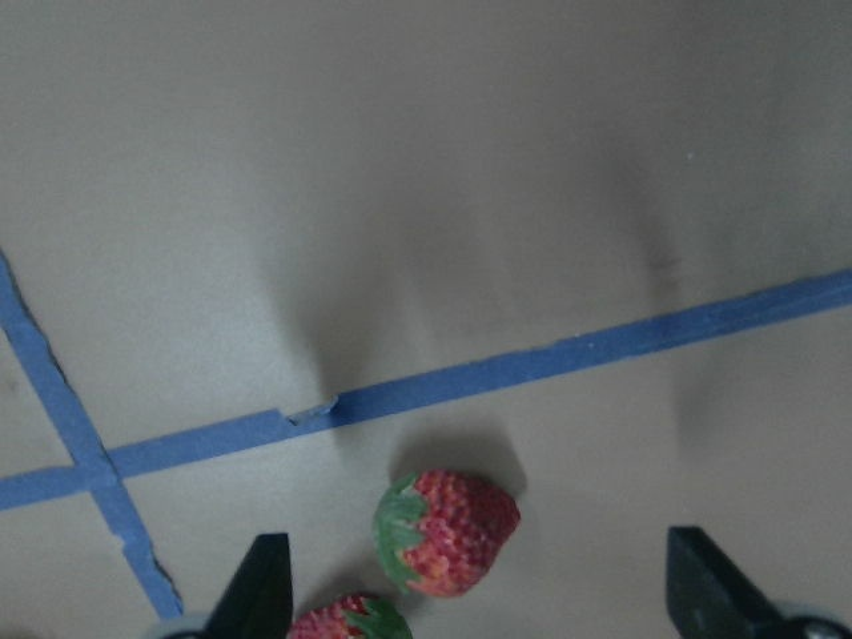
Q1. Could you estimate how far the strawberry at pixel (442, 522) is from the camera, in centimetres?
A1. approx. 14.9 centimetres

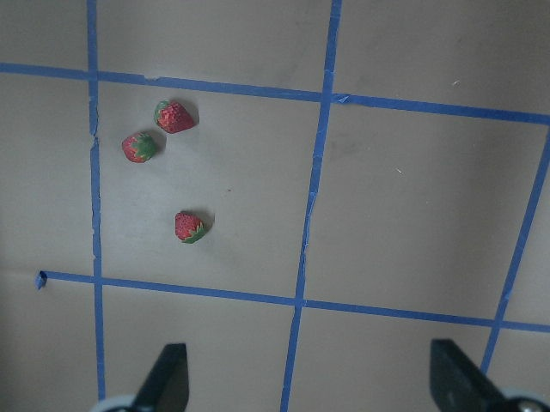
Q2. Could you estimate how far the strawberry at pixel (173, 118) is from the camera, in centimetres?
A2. approx. 39.6 centimetres

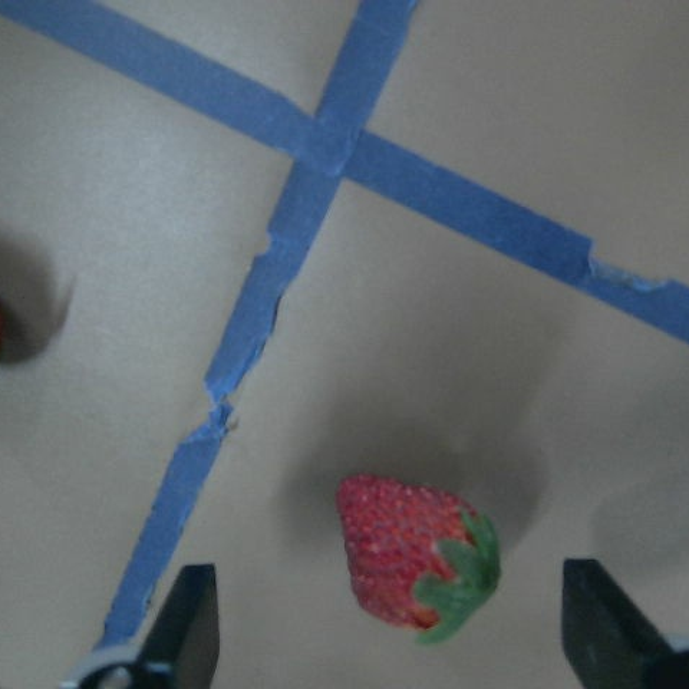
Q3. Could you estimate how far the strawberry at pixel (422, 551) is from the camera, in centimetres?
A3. approx. 13.1 centimetres

